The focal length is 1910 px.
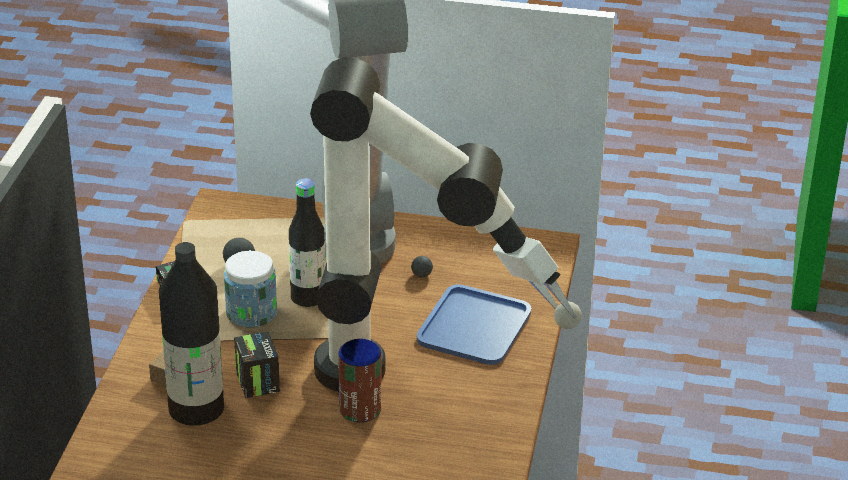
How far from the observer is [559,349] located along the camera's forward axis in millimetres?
3928

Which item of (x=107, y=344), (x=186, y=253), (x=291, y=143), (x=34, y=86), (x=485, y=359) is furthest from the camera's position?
(x=34, y=86)

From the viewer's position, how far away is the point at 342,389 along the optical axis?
297.7cm

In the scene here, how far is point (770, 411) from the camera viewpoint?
4365mm

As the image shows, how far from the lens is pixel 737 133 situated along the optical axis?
5.329 metres

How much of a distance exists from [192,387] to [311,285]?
350mm

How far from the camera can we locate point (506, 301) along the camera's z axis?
325.5 cm

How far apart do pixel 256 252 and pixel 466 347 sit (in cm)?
38.4

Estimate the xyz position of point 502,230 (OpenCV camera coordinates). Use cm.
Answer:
(11.8, -1.4, 288.0)

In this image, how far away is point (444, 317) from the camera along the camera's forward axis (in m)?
3.220

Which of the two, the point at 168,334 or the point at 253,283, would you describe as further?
the point at 253,283

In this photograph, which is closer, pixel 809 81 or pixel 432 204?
pixel 432 204

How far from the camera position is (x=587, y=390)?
441.6 centimetres

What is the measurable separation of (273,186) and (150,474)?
104.4 cm

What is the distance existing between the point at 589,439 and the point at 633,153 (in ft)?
3.923

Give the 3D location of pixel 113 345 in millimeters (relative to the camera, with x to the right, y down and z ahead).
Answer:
(-734, 250, 4526)

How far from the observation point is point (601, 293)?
185.79 inches
